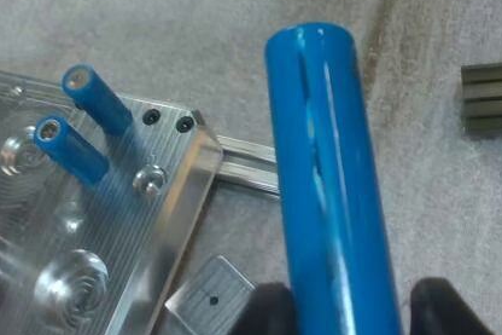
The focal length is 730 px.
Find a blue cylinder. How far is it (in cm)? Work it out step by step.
Location: (339, 267)
Edges: (283, 212), (379, 199)
Size in pixels = √((379 - 283)² + (212 - 199)²) = 97 px
Real size ≈ 1.4 cm
Distance from the camera = focal length × real size / size in pixels = 730 × 1.4 / 97 = 10.5 cm
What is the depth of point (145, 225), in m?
0.386
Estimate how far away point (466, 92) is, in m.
0.413
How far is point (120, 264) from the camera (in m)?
0.379
